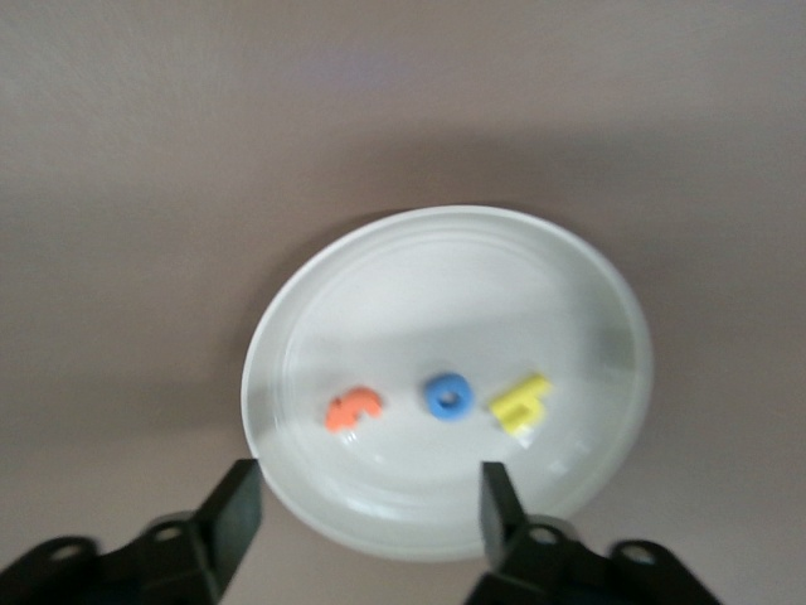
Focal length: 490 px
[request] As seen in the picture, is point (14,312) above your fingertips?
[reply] Yes.
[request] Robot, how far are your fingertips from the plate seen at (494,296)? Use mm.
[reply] 114 mm.
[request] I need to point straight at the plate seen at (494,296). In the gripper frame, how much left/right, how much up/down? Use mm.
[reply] 55 mm to the right, 54 mm up.
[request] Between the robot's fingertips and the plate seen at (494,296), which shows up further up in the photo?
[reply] The plate seen at (494,296).
